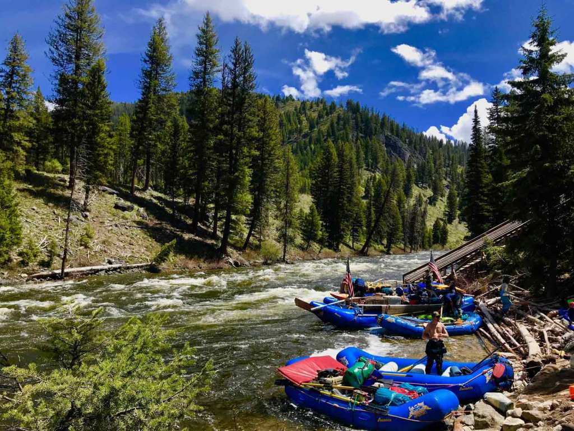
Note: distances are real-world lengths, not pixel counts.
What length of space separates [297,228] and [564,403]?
38041mm

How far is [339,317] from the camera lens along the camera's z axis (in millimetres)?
14992

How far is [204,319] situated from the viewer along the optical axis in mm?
14859

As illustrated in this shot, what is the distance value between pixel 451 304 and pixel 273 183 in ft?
84.4

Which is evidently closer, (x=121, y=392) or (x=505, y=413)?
(x=121, y=392)

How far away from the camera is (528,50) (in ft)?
47.8

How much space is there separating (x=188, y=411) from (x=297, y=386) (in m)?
4.27

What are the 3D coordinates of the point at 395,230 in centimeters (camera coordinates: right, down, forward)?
(2400, 329, 7506)

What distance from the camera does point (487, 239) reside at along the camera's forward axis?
2178 cm

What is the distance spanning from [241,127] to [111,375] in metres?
29.5

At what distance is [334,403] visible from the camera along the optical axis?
25.9 feet

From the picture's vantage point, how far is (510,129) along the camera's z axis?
15320 millimetres

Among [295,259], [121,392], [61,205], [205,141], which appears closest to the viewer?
[121,392]

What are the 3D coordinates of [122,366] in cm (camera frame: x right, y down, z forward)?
(-217, 198, 447)

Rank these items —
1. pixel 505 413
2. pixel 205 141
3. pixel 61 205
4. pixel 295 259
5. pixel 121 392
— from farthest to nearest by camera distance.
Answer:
pixel 295 259
pixel 205 141
pixel 61 205
pixel 505 413
pixel 121 392

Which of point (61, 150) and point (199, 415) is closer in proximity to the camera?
point (199, 415)

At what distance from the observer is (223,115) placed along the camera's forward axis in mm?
32125

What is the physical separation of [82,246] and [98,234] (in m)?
1.91

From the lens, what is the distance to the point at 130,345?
16.0ft

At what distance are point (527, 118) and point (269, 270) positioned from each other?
70.1 ft

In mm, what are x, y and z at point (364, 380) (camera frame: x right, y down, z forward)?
(1901, 4057, 8367)

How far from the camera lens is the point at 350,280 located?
1784cm

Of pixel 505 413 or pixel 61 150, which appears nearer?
pixel 505 413
